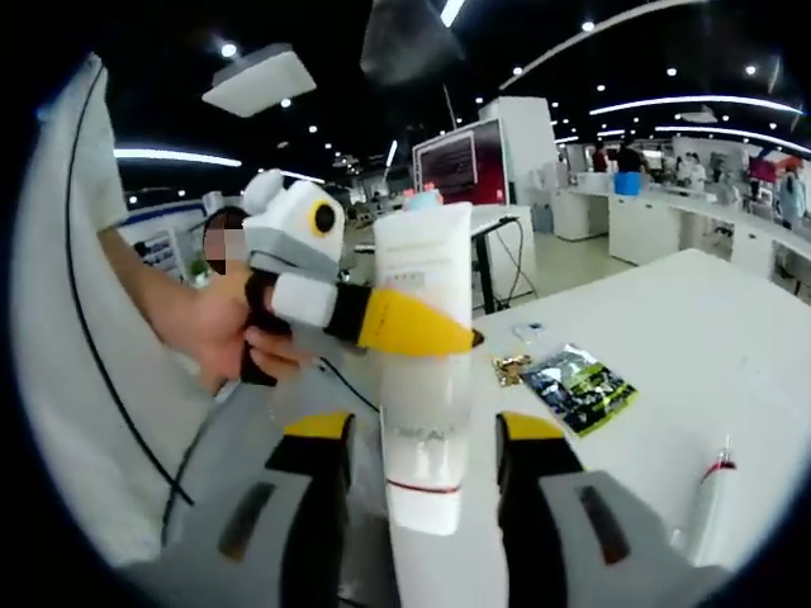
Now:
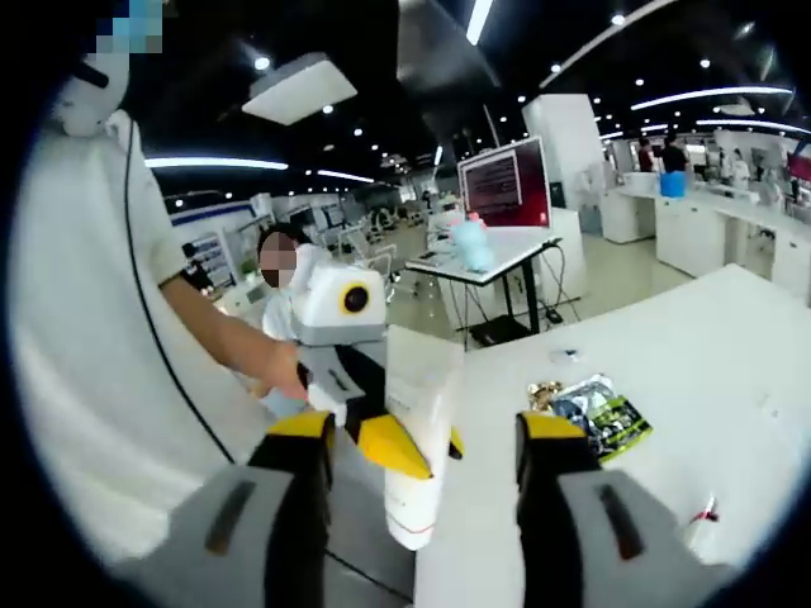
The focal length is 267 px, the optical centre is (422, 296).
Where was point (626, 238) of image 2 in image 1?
[577, 236]
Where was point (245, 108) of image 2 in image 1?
[205, 97]
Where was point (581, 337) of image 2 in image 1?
[544, 312]
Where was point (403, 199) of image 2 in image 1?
[353, 201]
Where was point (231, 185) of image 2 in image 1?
[184, 182]
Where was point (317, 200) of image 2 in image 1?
hidden
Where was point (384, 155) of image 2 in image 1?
[337, 154]
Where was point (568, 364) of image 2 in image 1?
[534, 337]
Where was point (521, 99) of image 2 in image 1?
[479, 100]
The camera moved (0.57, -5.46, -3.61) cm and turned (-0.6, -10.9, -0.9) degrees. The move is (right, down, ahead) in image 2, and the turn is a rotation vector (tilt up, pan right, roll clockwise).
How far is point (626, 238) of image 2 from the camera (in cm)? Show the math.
In image 1: (577, 236)
Lens distortion: too large to triangulate
Depth by eye ≈ 273.7 cm
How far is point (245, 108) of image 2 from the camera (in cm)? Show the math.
In image 1: (205, 97)
Lens distortion: too large to triangulate
Depth by eye ≈ 163.7 cm
